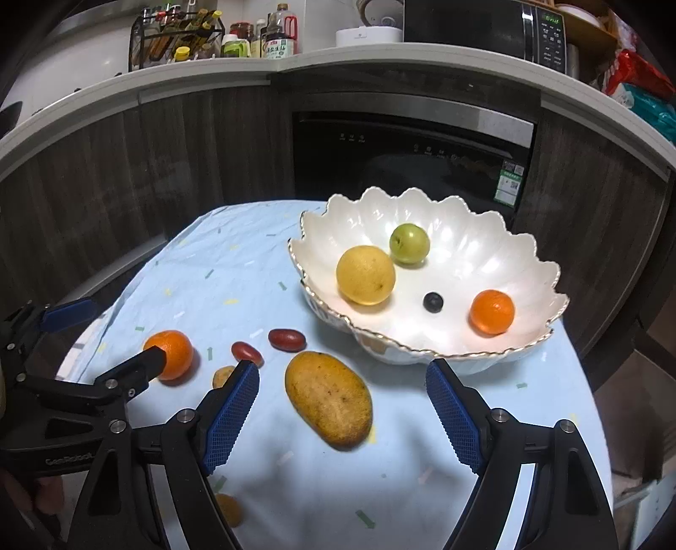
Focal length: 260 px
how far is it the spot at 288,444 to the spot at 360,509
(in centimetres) approx. 6.7 cm
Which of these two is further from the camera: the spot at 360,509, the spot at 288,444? the spot at 288,444
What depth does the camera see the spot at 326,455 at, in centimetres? approx. 15.0 cm
